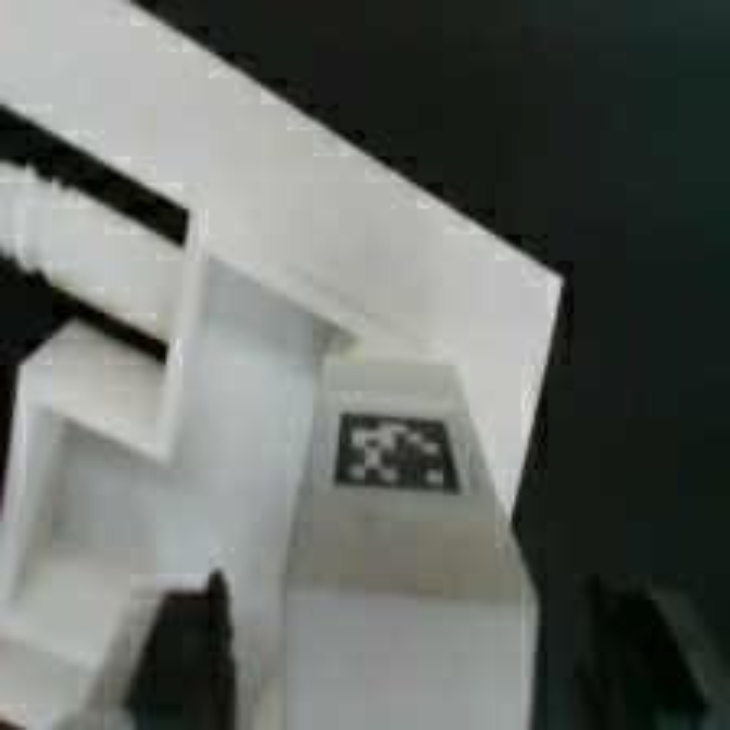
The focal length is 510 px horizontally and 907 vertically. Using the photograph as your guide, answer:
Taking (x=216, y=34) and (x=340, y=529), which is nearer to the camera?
(x=340, y=529)

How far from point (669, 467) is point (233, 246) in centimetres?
15.4

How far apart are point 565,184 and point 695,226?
0.156 feet

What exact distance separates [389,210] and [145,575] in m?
0.10

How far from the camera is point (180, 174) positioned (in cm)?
12.0

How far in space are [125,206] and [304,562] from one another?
0.11 m

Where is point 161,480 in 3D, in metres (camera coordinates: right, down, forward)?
(-0.063, 0.021, 0.156)

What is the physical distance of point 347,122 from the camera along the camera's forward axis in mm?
151

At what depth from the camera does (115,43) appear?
0.370 ft

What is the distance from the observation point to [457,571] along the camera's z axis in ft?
0.23

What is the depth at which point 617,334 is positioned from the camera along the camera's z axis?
0.565 ft

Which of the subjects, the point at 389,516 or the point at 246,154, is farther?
the point at 246,154

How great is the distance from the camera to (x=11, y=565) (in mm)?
129

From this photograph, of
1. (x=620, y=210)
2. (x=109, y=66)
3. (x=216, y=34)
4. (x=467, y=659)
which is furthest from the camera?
(x=620, y=210)

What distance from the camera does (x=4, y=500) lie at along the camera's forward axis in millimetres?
127

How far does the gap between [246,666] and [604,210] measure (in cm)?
14.2

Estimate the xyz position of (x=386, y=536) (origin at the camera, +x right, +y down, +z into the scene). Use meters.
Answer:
(0.002, 0.014, 0.073)

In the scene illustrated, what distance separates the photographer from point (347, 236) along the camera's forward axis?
0.417ft

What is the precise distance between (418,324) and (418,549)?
2.55 inches

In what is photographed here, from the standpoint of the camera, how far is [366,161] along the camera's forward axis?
12.5cm

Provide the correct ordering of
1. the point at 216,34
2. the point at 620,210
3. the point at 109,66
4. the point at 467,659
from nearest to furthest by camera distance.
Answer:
the point at 467,659
the point at 109,66
the point at 216,34
the point at 620,210

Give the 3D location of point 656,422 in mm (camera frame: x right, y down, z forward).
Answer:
(99, 12, 178)

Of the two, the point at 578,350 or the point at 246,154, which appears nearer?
the point at 246,154
